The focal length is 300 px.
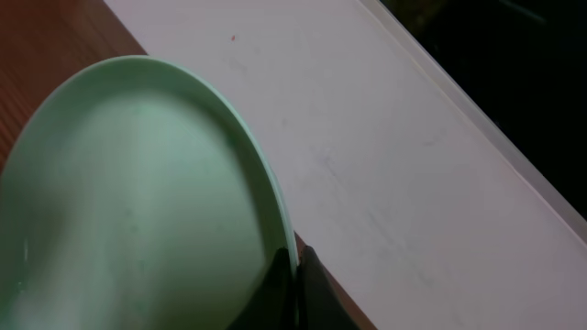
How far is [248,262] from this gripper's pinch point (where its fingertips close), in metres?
0.024

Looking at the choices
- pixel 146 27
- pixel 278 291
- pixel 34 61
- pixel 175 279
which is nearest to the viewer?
pixel 278 291

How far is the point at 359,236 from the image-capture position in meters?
0.529

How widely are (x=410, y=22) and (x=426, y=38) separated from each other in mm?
36

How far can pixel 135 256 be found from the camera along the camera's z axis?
13.0 cm

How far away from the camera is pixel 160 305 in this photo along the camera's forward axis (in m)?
0.127

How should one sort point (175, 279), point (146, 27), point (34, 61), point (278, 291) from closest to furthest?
point (278, 291) < point (175, 279) < point (34, 61) < point (146, 27)

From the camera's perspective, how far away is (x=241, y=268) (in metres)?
0.113

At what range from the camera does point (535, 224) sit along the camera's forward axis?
426 millimetres

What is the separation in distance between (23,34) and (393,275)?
0.701 metres

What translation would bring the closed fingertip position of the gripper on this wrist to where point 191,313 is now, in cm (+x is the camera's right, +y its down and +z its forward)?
(-4.1, 2.7, 2.8)

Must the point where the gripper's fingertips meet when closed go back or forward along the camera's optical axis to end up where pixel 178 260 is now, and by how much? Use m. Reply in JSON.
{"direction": "forward", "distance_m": 0.027}

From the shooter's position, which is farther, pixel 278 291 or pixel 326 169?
pixel 326 169

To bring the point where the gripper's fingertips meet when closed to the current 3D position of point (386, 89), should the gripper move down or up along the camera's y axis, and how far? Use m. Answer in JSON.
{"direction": "up", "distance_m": 0.149}

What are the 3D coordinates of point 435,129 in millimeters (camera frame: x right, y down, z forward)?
(217, -51, 445)

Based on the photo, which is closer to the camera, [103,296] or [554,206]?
[103,296]

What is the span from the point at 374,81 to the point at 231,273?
1.364 ft

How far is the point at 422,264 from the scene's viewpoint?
498mm

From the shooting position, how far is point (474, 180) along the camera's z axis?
0.441 meters

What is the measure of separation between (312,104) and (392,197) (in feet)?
0.668

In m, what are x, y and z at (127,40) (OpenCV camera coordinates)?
(-0.332, -0.250, 0.598)

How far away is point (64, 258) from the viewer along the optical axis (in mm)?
145

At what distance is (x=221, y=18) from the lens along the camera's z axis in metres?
0.532

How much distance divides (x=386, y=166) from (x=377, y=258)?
0.553ft

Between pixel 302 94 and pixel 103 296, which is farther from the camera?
pixel 302 94

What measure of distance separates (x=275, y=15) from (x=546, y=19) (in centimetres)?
39.4

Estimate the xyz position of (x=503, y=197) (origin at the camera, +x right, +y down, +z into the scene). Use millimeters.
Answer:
(313, 50, 433)
